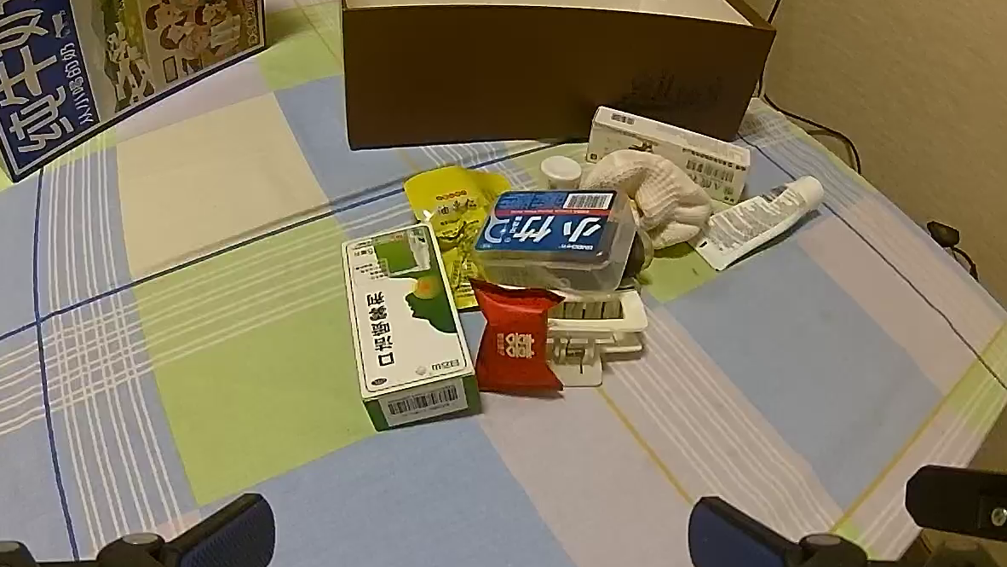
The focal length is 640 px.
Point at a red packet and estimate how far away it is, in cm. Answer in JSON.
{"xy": [515, 345], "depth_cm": 31.5}
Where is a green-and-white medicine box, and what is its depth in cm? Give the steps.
Position in the image: (409, 326)
Edge pixels: (352, 331), (455, 311)
Apparent span = √((455 − 352)² + (331 − 311)²) = 105 px
Actual span ≈ 5.4 cm
Distance = focal length × actual span ÷ apparent span = 640 × 5.4 ÷ 105 = 32.9 cm
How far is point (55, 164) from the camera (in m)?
0.433
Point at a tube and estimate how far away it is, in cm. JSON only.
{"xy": [758, 216], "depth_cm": 44.0}
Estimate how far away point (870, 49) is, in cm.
82.2
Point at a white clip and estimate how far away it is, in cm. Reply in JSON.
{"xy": [595, 326], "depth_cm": 33.9}
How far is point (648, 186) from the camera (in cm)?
39.3
